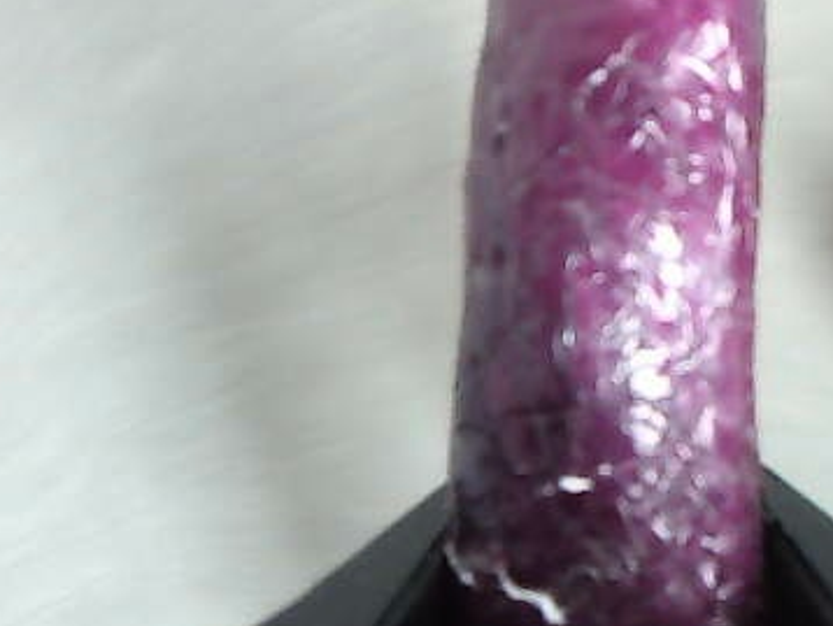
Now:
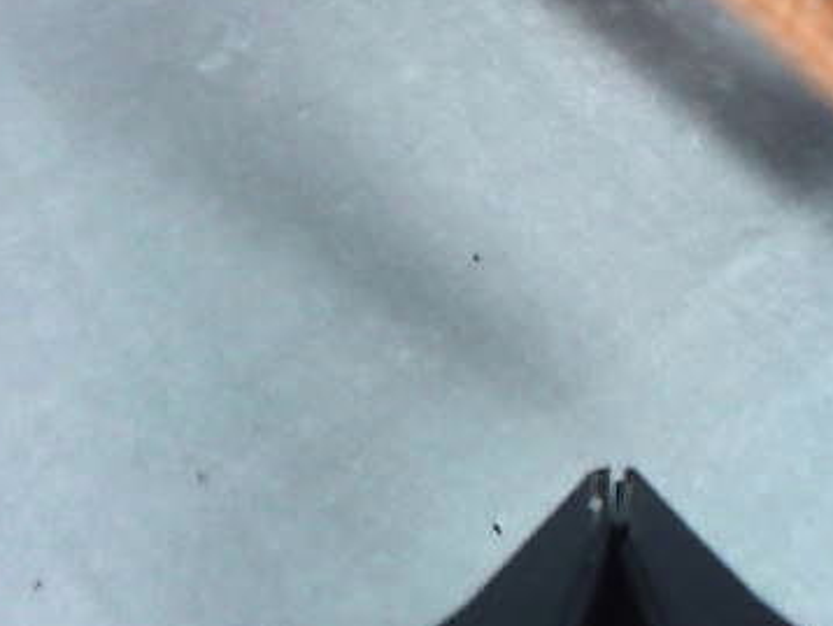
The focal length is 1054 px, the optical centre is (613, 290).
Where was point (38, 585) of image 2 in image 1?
out of view
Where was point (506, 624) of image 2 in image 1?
on the gripper
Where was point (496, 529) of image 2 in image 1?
out of view
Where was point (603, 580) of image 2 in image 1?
on the gripper
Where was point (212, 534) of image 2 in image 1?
out of view
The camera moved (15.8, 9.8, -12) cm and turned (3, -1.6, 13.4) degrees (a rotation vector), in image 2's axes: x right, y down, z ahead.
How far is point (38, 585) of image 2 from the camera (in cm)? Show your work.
Match in image 1: out of view, so can't triangulate
Estimated depth: about 42.7 cm
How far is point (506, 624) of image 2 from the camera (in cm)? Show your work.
Match in image 1: it moves with the camera, so can't triangulate
Estimated depth: about 9.0 cm
